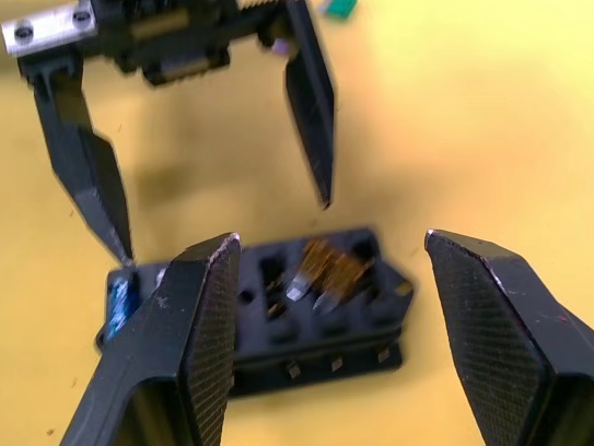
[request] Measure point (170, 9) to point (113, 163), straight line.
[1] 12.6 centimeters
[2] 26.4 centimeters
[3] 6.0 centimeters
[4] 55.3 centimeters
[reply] 3
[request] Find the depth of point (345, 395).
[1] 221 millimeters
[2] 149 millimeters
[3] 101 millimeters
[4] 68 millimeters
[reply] 2
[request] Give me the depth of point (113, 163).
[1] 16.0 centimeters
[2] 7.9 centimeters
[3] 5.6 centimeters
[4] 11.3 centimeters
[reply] 1
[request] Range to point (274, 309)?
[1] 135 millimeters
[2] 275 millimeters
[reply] 1
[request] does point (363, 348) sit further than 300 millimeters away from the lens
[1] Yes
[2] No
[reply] 2
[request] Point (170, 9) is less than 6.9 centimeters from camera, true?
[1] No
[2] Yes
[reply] 1
